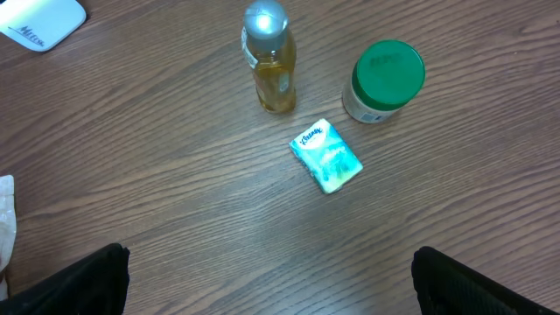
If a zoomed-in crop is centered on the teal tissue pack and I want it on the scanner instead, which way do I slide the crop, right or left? left
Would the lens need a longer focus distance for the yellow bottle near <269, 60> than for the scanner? no
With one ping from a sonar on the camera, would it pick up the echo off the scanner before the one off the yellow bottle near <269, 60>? no
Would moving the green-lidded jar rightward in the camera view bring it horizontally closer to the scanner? no
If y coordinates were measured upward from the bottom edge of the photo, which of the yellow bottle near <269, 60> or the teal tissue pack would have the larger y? the yellow bottle
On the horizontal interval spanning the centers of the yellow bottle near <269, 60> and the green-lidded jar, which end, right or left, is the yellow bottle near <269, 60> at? left
